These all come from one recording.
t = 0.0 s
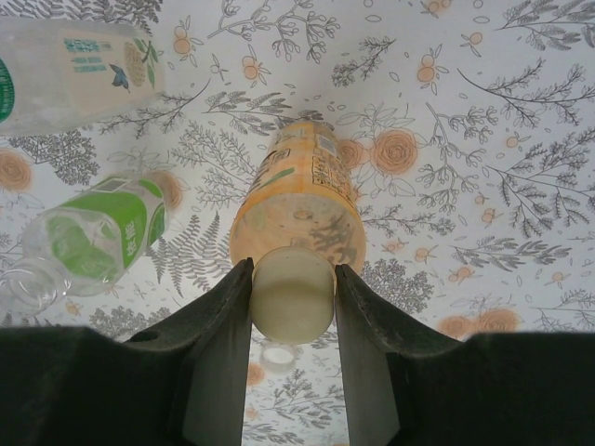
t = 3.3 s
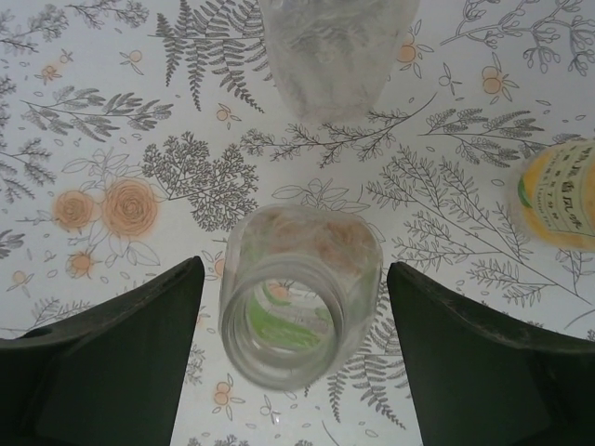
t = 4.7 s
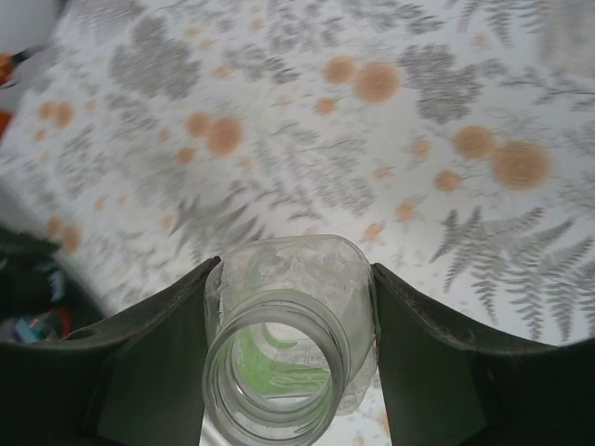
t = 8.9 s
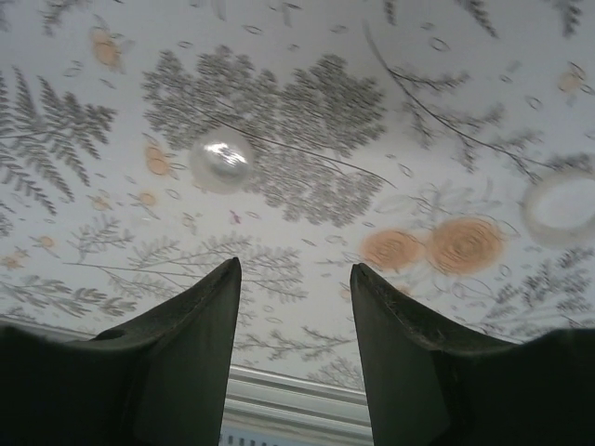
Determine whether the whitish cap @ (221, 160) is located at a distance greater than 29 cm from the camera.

No.

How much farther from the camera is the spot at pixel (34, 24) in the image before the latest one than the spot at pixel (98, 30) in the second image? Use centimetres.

32.8

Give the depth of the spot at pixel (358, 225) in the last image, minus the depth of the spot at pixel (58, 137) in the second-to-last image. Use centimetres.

-31.2

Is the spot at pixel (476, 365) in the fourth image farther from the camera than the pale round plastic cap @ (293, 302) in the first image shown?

No.

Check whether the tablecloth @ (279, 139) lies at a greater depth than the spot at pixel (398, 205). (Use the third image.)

Yes.

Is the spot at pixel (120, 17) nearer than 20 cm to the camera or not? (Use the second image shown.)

No.

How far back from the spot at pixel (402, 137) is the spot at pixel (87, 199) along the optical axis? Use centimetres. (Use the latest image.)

4.3

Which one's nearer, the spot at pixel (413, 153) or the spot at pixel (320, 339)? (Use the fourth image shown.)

spot at pixel (413, 153)

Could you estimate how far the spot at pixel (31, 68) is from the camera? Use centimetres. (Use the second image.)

25.5

